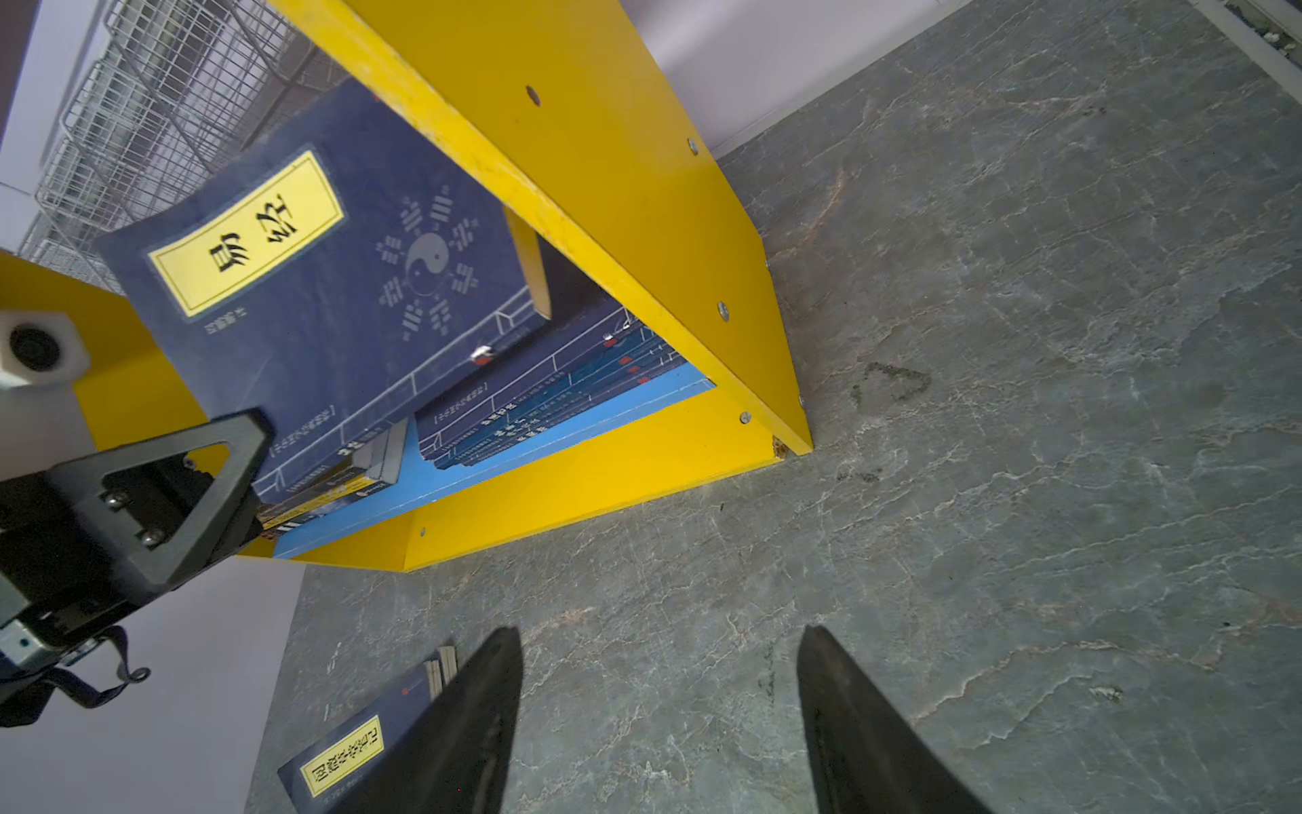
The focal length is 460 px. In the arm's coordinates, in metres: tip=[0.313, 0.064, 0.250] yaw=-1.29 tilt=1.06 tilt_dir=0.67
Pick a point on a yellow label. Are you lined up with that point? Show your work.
Yellow label: pixel (292, 207)
Spot straight below the gripper: (879, 643)
Gap right in the image ≈ -0.152 m
Gap up in the image ≈ 0.160 m
Image right, in the arm's axes = (cos(yaw), sin(yaw)) = (cos(-1.29), sin(-1.29)) = (0.277, -0.961)
Image up, in the arm's axes = (-sin(yaw), cos(yaw)) = (0.961, 0.277)
Move = gap right × image right + gap up × image up = -0.152 × (0.277, -0.961) + 0.160 × (0.961, 0.277) = (0.112, 0.190) m
New position = tip + move = (0.313, 0.064) + (0.112, 0.190) = (0.425, 0.254) m
Length of the move = √(0.112² + 0.190²) = 0.221 m
Lined up (within 0.02 m)? 0.221 ≥ 0.02, so no
